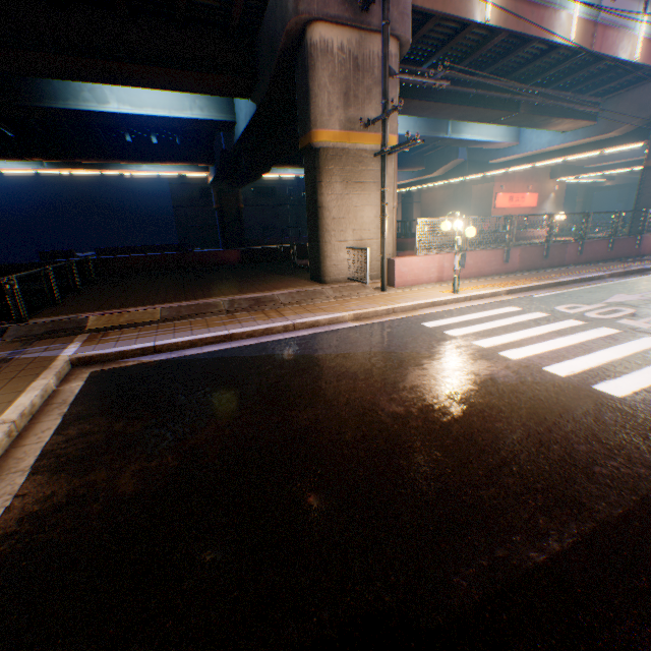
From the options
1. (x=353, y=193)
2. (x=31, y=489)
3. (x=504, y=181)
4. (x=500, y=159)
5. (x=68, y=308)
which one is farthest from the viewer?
(x=504, y=181)

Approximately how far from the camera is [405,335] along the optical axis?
23.6 feet

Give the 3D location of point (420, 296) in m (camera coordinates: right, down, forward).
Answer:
(2.90, -0.88, 9.92)

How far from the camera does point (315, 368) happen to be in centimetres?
568

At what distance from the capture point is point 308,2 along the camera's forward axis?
9.26 metres

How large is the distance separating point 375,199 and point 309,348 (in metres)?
7.45

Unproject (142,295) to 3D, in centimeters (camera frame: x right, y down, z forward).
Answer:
(-626, -103, 1116)

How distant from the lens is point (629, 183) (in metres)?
55.7

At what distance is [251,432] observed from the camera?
3965mm

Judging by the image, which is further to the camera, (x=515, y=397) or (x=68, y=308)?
(x=68, y=308)

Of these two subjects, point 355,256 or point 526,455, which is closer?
point 526,455

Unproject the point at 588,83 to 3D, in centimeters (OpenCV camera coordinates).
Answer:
(1470, -1351, 1820)

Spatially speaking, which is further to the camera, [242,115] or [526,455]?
[242,115]

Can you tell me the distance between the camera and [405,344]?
6.64 metres

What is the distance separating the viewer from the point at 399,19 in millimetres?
10367

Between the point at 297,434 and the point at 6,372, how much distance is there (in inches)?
213

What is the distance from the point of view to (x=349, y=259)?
11.7 m

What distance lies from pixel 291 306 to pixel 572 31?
17.7m

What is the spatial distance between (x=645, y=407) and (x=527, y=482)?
246 centimetres

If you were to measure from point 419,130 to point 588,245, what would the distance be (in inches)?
525

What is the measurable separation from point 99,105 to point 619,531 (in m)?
21.8

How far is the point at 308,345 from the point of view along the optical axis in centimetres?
684

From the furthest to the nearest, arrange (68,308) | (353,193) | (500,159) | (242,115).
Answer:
(500,159)
(242,115)
(353,193)
(68,308)
